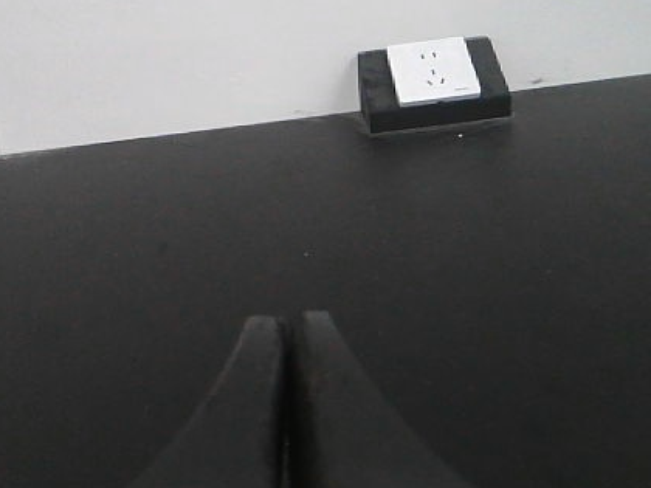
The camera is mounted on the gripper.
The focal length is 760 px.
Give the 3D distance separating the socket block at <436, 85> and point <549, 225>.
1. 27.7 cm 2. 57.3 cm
1. 27.7 cm
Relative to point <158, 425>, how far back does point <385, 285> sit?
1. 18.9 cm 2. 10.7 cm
2. 10.7 cm
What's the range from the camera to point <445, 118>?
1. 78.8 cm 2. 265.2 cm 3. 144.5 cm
1. 78.8 cm
